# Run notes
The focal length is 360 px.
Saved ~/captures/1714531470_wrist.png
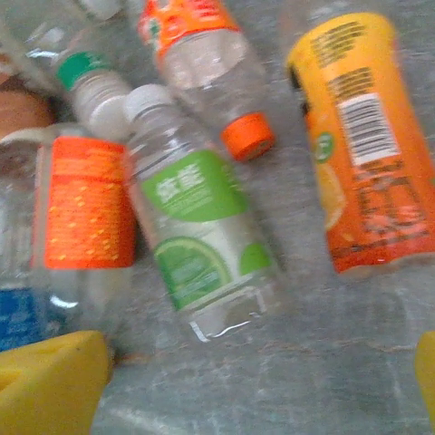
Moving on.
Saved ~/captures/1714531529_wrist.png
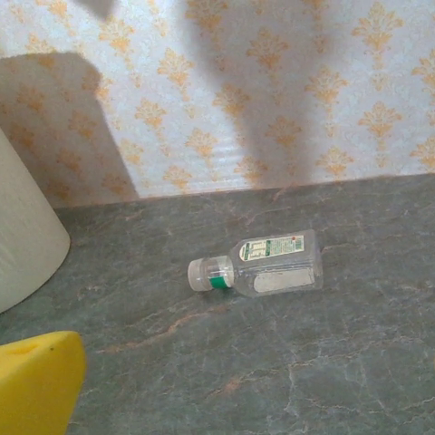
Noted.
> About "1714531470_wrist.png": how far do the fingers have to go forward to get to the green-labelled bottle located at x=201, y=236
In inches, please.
about 3.4in
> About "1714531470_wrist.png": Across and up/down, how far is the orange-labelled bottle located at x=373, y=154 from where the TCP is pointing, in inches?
2.0in to the right; 1.1in up
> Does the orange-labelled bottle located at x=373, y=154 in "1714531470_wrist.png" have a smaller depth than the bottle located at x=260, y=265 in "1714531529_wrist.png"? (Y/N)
Y
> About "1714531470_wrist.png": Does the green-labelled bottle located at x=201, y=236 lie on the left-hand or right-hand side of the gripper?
left
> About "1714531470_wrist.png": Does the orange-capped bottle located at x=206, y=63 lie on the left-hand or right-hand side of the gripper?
left
